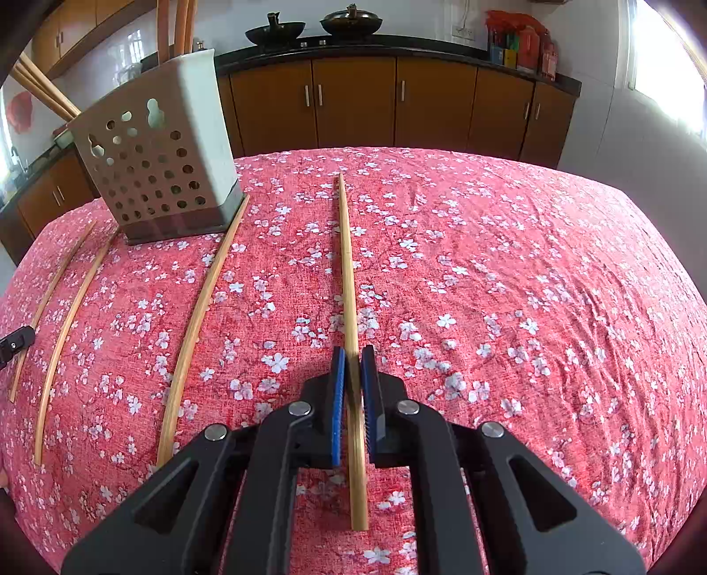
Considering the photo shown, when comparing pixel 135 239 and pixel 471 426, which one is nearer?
pixel 471 426

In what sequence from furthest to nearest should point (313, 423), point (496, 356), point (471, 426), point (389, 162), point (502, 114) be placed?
point (502, 114), point (389, 162), point (496, 356), point (471, 426), point (313, 423)

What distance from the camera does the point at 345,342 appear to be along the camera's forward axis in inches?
5.30

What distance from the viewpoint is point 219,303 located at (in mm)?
154

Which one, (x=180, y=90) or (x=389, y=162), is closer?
(x=180, y=90)

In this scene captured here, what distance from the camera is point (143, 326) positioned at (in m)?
0.142

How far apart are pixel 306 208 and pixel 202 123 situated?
0.111 m

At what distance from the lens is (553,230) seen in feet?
0.671

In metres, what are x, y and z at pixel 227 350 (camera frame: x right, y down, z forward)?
(-0.067, 0.034, 0.133)

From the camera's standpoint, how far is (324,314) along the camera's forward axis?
0.149 metres

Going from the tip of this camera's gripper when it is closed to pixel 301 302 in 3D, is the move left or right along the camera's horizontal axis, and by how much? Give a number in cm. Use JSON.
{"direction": "left", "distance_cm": 3.0}

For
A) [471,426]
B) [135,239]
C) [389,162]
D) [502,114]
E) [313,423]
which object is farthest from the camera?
[502,114]

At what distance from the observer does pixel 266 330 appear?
0.466 feet

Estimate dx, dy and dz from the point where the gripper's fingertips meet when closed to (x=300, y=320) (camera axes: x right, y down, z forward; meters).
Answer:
(-0.030, -0.019, 0.017)

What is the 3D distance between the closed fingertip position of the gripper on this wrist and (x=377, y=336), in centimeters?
1.9

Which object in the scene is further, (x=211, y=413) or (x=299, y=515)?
(x=211, y=413)

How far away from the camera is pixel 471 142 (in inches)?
48.78

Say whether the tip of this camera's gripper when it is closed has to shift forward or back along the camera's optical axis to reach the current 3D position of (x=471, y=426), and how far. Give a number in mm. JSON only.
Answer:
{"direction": "back", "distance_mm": 24}

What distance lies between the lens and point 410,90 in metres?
1.018

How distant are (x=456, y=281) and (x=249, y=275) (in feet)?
0.433

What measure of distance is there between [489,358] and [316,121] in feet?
4.290

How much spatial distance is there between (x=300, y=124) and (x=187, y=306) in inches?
49.23

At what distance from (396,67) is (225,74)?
2.550ft

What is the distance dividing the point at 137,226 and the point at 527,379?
12.45 inches

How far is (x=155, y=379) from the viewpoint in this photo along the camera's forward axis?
0.119 metres

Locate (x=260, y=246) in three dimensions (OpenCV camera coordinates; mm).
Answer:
(-66, -29, 187)

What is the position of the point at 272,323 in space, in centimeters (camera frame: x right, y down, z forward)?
(-4.4, 2.0, 14.5)
